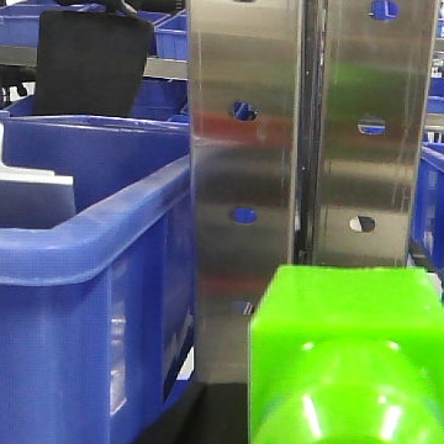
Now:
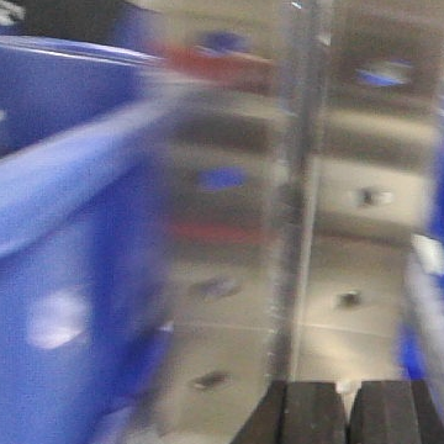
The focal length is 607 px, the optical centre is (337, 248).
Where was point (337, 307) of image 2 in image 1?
hidden
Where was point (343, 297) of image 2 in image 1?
hidden
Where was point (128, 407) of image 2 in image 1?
hidden
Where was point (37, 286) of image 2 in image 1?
[110, 302]
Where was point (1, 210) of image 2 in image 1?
[95, 238]
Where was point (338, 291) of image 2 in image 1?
hidden
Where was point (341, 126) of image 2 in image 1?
[336, 168]
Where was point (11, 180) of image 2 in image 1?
[97, 219]
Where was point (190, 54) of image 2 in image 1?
[218, 121]
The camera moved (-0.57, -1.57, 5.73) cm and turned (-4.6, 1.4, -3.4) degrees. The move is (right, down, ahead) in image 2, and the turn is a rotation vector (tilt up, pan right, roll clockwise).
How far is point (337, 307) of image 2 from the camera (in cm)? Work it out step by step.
In image 1: hidden, so can't triangulate
Estimated depth ≈ 26.4 cm
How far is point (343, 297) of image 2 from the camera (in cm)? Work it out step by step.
In image 1: hidden, so can't triangulate
Estimated depth ≈ 26.3 cm
